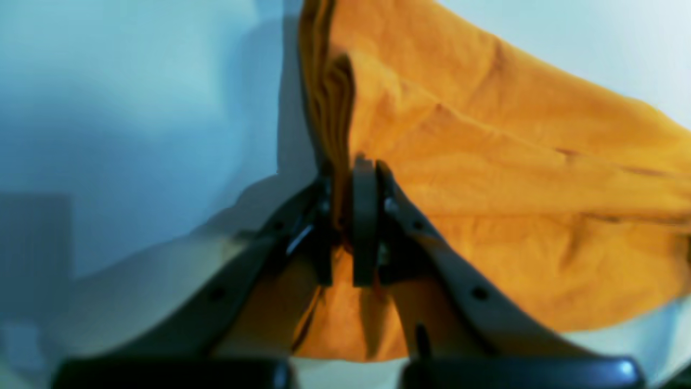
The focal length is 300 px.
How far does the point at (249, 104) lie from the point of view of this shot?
approximately 4.9 inches
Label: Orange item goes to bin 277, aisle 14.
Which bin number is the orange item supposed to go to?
It should go to bin 277.
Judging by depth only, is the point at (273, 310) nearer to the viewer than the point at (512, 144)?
yes
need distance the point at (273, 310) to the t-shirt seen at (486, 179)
approximately 5.1 inches
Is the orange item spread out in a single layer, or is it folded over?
Folded over
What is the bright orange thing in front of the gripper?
A piece of cloth
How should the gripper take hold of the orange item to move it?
Pinch several layers together gently and lift slowly so it doesn't slip or come undone.
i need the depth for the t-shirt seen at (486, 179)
approximately 6.1 inches
